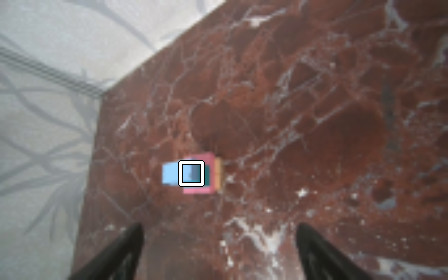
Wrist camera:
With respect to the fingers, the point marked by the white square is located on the left.
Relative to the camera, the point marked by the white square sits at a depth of 8.4 inches.
